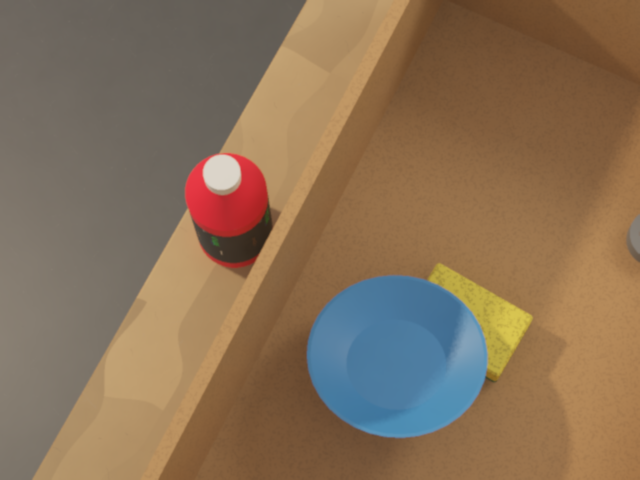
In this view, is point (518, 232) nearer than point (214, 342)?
No

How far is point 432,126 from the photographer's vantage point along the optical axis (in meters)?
1.46

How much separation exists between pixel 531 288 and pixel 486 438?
0.467ft

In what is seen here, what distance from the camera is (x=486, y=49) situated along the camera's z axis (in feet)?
4.86

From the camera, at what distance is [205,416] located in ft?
4.19

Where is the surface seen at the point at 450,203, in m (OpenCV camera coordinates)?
(0.119, -0.033, 1.437)

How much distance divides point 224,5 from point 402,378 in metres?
1.14

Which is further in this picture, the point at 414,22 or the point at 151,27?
the point at 151,27

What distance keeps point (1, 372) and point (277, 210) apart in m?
0.89

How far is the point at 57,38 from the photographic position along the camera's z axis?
2345 mm

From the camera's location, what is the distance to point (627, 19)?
1.36 m

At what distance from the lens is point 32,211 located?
2267mm

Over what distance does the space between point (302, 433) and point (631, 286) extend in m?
0.32

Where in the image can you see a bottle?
[229,209]

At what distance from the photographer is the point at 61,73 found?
91.69 inches

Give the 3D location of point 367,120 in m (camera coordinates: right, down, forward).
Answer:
(0.042, -0.105, 1.387)

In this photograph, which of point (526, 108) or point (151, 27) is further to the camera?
point (151, 27)

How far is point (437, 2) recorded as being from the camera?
1468 millimetres
